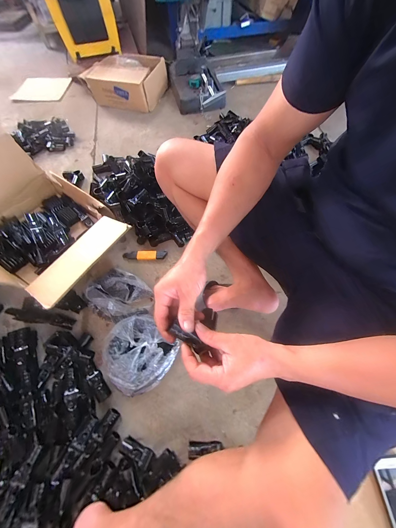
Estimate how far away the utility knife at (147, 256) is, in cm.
74.3
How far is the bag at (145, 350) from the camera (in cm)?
58.6
